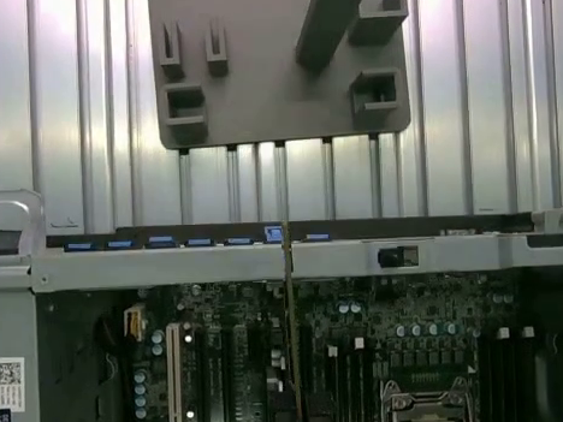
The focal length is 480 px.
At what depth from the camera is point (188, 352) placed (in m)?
0.362

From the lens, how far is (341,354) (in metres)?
0.370

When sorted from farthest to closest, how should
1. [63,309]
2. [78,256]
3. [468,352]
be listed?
[468,352], [63,309], [78,256]

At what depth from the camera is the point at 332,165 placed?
40.2 cm

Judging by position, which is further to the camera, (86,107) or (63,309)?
(86,107)

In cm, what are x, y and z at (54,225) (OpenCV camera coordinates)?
(-18.4, 1.2, 38.1)

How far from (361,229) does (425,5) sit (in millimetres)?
203

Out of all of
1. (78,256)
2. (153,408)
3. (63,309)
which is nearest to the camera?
(78,256)

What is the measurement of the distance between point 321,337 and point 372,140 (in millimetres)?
168

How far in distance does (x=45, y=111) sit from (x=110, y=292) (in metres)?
0.167

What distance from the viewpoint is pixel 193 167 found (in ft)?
1.290

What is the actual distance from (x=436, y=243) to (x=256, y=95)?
21.8 centimetres

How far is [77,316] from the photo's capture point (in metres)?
0.271

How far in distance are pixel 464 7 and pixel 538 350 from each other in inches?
11.61

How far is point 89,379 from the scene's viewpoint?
290mm

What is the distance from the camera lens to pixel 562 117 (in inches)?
16.43

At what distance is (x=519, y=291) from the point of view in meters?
0.387

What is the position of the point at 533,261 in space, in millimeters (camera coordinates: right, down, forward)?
(132, 27, 250)

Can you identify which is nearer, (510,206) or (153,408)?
(153,408)

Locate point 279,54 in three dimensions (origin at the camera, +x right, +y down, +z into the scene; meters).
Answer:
(-0.002, -0.128, 0.395)

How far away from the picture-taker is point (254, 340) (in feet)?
1.206

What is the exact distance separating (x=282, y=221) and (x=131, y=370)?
16.6 cm

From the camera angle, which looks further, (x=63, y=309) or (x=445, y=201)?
(x=445, y=201)
